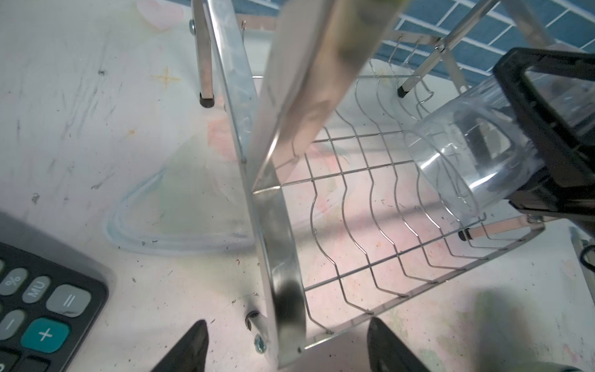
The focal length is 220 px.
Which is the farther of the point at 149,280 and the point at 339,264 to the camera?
the point at 339,264

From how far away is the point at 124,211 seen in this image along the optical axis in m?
0.189

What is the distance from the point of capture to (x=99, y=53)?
235 millimetres

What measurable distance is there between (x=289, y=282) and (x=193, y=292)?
0.142 m

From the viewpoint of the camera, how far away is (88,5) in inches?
9.89

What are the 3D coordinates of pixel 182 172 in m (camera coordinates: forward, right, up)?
(0.219, -0.118, 0.012)

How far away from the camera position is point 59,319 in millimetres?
139

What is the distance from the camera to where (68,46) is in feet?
0.744

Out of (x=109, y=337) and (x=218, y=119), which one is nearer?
(x=109, y=337)

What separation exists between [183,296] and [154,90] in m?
0.207

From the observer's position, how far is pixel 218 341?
0.582ft

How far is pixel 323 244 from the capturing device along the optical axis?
241 mm

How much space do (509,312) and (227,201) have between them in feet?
1.311

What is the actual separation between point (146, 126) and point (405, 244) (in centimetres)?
32.6

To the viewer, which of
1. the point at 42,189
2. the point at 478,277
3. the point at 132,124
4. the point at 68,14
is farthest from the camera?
the point at 478,277

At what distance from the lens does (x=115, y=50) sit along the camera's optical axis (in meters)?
0.243

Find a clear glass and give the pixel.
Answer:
(461, 159)

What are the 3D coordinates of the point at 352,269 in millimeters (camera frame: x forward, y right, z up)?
(242, 62, -88)
